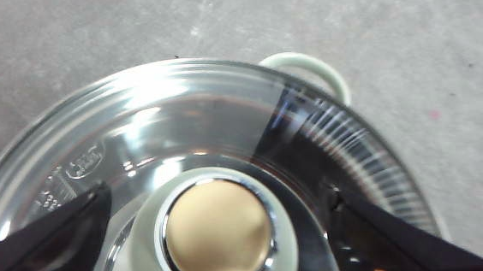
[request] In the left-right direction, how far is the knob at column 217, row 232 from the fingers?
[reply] Right 0.1cm
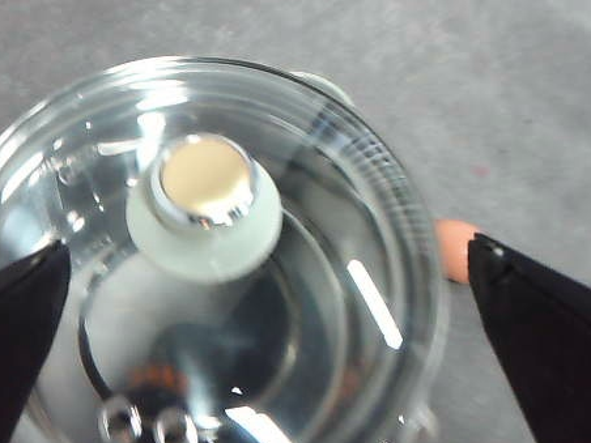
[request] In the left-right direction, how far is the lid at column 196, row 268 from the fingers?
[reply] Left 3.2cm
